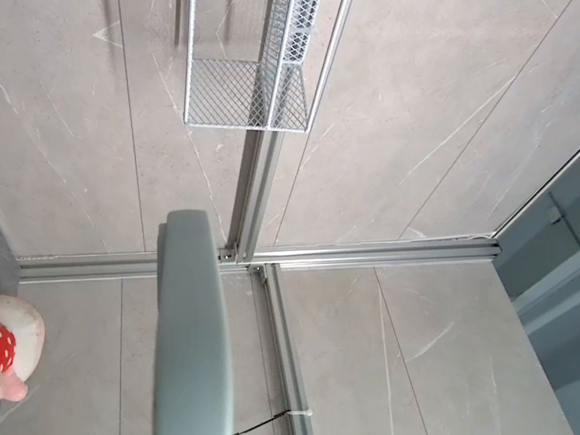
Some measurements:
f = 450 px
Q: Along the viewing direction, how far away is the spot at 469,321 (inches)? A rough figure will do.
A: 37 in.
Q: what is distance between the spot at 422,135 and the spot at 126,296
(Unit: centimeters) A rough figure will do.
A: 56 cm.
